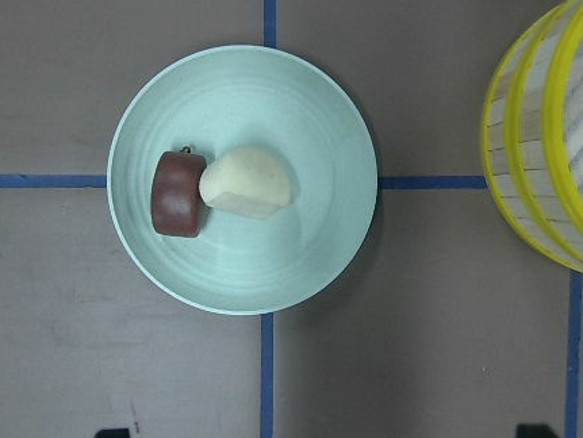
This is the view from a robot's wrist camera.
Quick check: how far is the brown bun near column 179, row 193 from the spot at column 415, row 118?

Best guess: 19.1 cm.

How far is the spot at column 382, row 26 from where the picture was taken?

Around 48.3 cm.

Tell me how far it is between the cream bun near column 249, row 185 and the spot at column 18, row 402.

I'd say 26.0 cm.

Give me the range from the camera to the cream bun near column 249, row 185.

I'd say 43.3 cm.

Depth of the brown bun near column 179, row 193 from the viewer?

Roughly 44.6 cm from the viewpoint.

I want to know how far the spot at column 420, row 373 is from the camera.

The depth is 49.9 cm.

